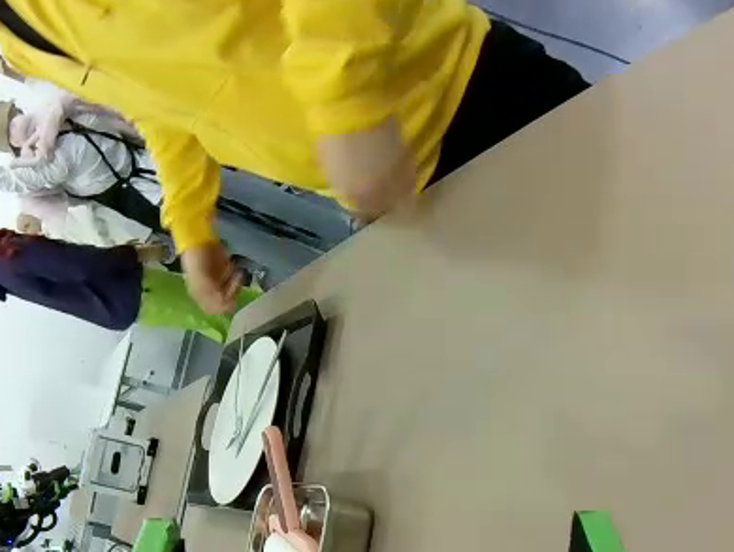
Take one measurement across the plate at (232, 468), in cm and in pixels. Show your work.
True size ≈ 25.8 cm
Edge pixels: (220, 504), (266, 337)
Size in pixels = √((266 − 220)² + (504 − 337)²) = 173 px
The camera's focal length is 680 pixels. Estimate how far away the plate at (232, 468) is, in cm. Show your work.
Depth = focal length × true size ÷ size in pixels = 680 × 25.8 ÷ 173 = 101.4 cm
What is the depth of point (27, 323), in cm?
336.9
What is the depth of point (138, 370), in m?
3.730
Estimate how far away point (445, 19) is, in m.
0.684
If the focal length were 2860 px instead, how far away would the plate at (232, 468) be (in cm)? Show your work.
Depth = focal length × true size ÷ size in pixels = 2860 × 25.8 ÷ 173 = 426.5 cm
